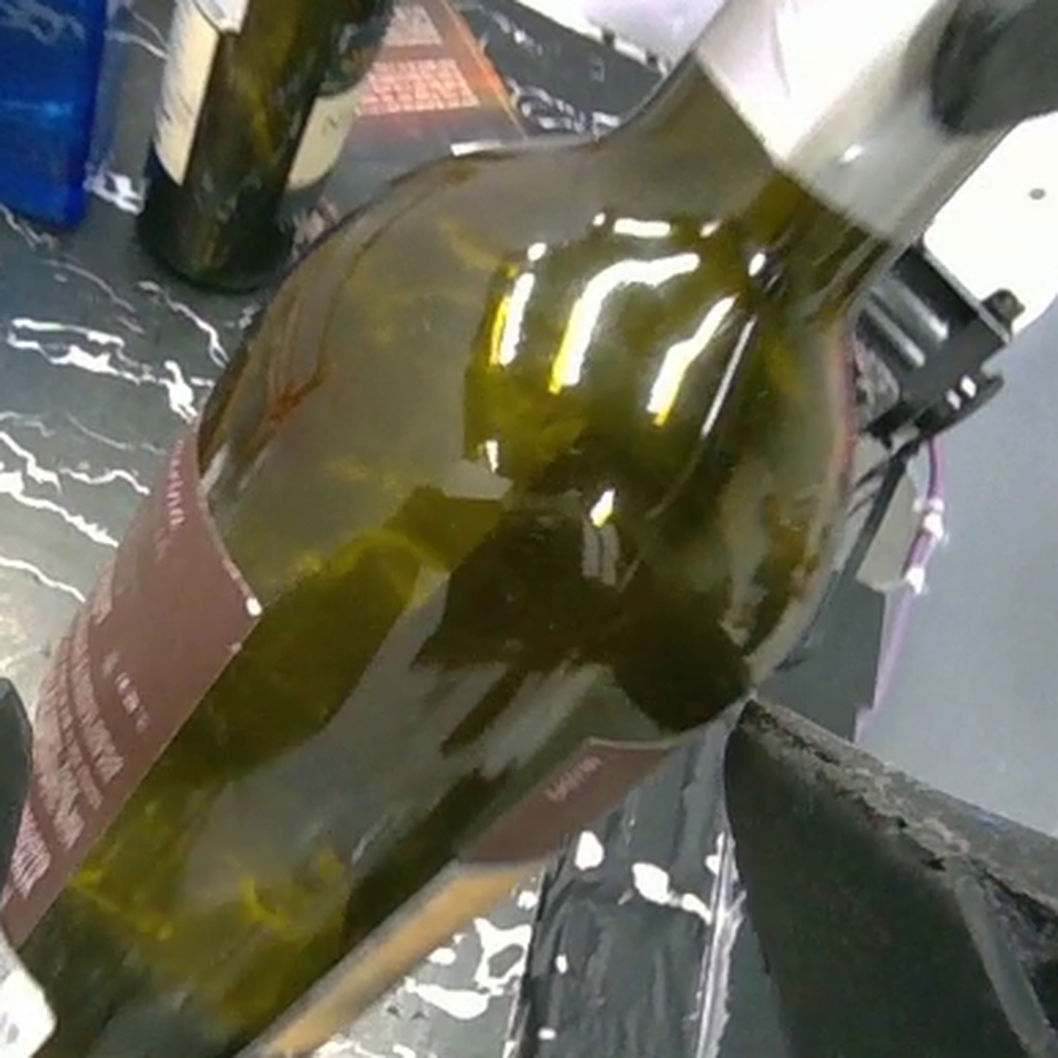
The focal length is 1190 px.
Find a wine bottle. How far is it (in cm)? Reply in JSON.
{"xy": [477, 556], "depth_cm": 11.3}
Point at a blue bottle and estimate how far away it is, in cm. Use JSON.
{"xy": [9, 154], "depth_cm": 47.6}
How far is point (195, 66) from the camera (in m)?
0.418
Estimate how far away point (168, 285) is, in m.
0.510
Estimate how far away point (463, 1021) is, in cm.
42.4
